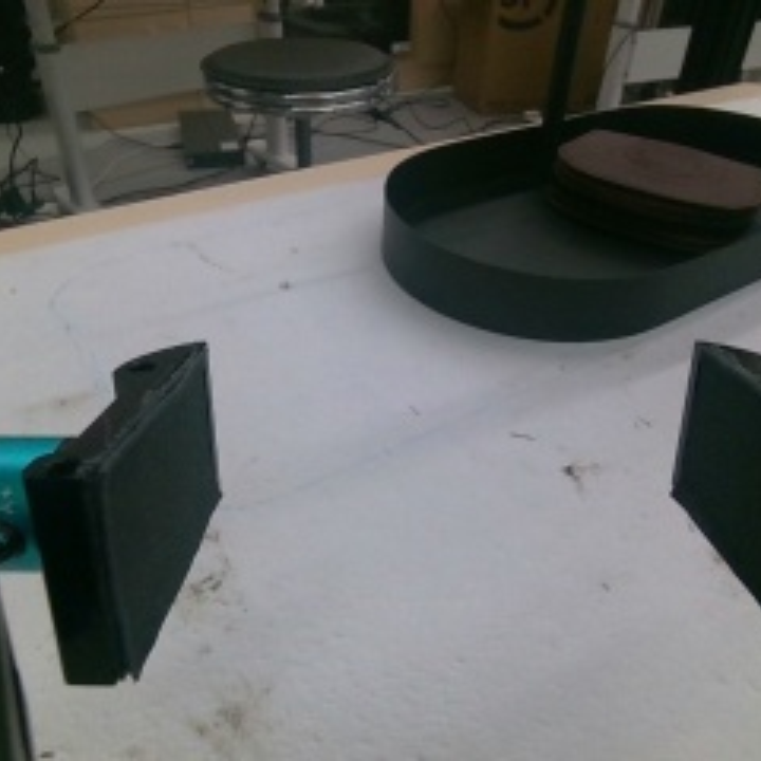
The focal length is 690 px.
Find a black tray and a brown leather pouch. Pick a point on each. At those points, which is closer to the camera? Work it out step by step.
Black tray: pixel (607, 293), depth ~ 27.2 cm
Brown leather pouch: pixel (664, 195), depth ~ 33.6 cm
Compare the depths: 27.2 < 33.6
Answer: black tray
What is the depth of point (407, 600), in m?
0.186
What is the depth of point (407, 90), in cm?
277.8
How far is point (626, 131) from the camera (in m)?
0.447
